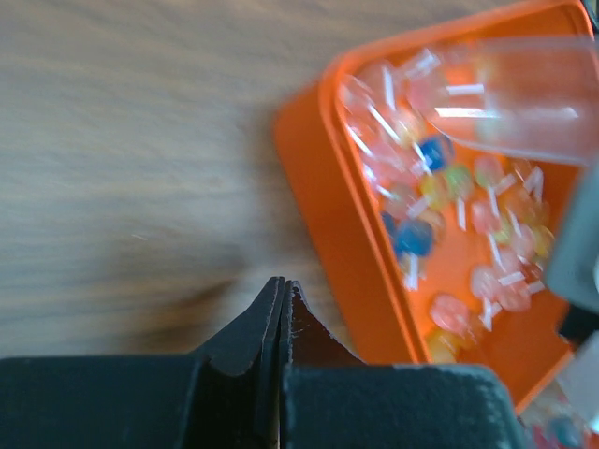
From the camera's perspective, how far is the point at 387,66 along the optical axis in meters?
0.204

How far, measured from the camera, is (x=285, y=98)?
18.5 centimetres

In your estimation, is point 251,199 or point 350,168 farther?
point 251,199

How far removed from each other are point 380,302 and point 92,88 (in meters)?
0.150

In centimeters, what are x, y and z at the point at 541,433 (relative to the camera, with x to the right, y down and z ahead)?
(15.8, 13.8, 24.2)

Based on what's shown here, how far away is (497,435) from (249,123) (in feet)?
0.548

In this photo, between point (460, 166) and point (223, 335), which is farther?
point (460, 166)

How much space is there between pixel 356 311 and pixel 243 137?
101 millimetres

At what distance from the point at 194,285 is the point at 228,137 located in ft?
0.232

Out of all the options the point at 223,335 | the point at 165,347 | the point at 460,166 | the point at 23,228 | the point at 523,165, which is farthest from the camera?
the point at 523,165

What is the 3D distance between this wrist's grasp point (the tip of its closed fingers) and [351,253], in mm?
34

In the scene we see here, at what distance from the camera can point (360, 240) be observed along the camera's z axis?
0.151 metres

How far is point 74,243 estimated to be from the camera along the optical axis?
14.4 cm

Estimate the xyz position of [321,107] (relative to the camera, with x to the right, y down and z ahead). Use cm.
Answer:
(0.6, -4.5, 13.6)

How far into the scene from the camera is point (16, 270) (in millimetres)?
136

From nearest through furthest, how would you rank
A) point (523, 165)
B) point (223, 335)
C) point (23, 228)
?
point (223, 335) < point (23, 228) < point (523, 165)

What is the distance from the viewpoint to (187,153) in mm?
163

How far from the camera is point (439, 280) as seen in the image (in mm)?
228

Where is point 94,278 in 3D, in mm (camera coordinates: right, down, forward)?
(-86, 21, 147)

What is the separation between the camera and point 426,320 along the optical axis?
0.223 metres

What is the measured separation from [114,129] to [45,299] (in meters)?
0.073

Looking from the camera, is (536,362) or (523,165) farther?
(523,165)

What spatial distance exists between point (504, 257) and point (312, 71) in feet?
0.585

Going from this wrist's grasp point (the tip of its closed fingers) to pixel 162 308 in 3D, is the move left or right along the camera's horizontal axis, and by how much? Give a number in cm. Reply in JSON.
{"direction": "left", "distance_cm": 5.5}

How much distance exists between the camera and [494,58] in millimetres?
229

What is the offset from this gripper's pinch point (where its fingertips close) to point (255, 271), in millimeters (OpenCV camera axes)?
(-16, -3, 30)

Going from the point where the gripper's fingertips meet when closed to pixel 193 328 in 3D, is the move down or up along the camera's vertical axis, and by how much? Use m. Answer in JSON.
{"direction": "down", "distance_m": 0.022}
